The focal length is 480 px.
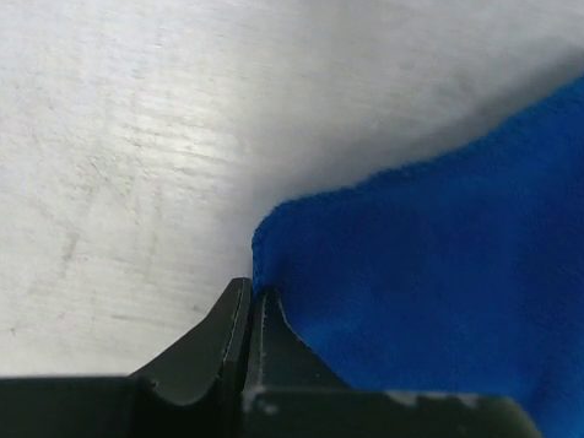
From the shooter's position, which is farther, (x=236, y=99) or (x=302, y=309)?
(x=302, y=309)

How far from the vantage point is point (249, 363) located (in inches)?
3.36

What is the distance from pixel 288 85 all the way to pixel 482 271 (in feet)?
0.258

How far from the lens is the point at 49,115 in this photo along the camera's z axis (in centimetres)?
14.0

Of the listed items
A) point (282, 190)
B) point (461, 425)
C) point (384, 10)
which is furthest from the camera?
point (282, 190)

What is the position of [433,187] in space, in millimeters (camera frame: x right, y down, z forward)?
(39, -9, 137)

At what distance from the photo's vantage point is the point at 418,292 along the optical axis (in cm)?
15.1

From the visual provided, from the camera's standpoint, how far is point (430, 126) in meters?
0.136

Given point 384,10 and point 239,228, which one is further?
point 239,228

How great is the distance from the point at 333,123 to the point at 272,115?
0.017m

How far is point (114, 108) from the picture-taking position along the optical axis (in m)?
0.138

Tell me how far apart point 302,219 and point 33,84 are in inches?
3.44

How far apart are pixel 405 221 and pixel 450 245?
0.051 ft

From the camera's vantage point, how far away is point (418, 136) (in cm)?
13.7

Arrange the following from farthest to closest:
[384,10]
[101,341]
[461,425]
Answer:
[101,341], [384,10], [461,425]

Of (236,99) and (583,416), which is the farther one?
(583,416)

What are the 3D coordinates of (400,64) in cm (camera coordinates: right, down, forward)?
(2.8, -4.0, 12.9)

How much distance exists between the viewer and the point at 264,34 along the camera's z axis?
12.8 centimetres

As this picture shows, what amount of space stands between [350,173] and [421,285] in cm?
4.1

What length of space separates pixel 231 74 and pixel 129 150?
39mm

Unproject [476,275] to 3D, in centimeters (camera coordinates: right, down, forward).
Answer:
(5.5, 1.7, 14.6)

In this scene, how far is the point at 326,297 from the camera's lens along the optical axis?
15.6cm

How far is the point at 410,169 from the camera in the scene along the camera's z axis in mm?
139
